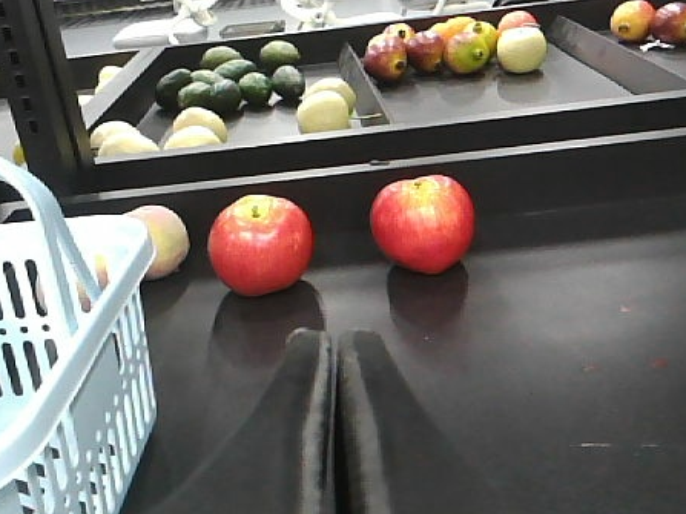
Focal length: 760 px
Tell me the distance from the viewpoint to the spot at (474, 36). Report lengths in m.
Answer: 1.35
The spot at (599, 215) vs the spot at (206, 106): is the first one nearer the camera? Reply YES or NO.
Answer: YES
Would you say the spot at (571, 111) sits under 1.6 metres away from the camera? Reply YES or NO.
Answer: YES
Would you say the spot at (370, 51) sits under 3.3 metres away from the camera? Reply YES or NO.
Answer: YES
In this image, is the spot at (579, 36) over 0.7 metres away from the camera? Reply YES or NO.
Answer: YES
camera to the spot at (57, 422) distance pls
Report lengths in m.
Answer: 0.35
